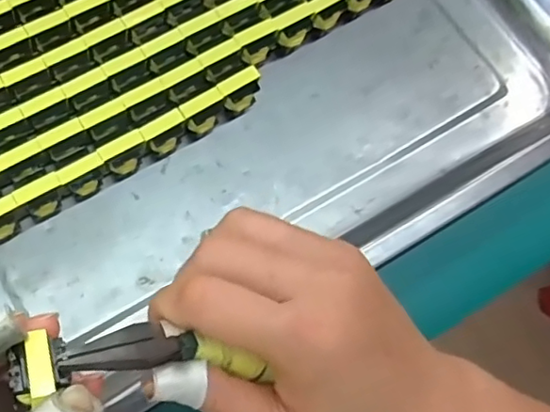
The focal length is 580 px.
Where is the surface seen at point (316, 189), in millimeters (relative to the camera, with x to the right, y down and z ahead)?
(20, -9, 332)

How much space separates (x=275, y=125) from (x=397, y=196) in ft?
0.252

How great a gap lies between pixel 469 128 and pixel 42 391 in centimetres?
28.7

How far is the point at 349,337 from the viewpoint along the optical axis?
0.205 m

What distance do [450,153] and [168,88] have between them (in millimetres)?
164

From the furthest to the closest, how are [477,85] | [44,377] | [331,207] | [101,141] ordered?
[477,85], [331,207], [101,141], [44,377]

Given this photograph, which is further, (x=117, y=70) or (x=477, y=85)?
(x=477, y=85)

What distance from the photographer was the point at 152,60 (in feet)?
1.012

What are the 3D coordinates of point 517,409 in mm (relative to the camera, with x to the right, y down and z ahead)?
(97, 86, 274)

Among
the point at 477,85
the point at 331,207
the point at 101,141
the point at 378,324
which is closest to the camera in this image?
the point at 378,324

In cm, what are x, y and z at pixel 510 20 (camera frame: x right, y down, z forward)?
(13.3, -11.0, 39.4)

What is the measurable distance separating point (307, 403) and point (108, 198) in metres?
0.154

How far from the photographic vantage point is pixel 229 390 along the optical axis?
0.209m

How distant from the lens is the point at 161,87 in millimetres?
302

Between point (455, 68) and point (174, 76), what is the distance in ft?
0.569

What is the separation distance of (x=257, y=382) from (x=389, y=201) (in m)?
0.157

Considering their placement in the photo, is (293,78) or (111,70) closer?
(111,70)

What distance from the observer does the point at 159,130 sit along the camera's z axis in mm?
294

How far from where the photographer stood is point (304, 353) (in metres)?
0.198

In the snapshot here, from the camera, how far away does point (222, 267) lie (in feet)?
0.698

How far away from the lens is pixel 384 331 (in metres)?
0.221

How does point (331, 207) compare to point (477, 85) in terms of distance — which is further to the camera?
point (477, 85)

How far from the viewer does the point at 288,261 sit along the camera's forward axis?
0.718ft
